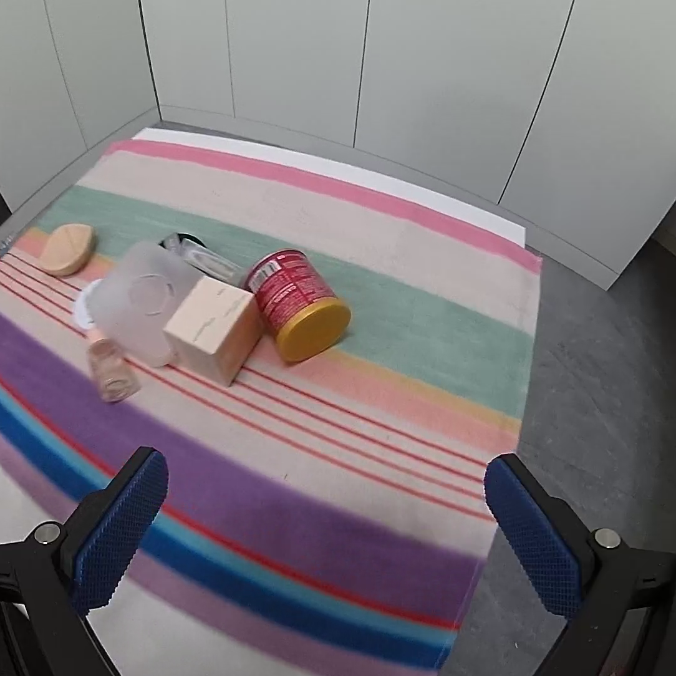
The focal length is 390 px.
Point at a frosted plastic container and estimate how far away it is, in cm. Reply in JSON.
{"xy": [146, 286], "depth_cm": 27.8}
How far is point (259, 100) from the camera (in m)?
1.116
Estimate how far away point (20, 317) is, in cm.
30.1
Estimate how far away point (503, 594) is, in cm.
58.8
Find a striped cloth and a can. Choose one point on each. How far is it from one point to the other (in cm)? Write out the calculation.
Striped cloth: pixel (312, 556), depth: about 22.0 cm
Can: pixel (302, 312), depth: about 25.5 cm
Gap in the image plane: about 15.8 cm
Depth gap = 25.5 - 22.0 = 3.5 cm
Total distance = sqrt(gap in the image plane^2 + depth gap^2) = sqrt(15.8^2 + 3.5^2) = 16.2 cm
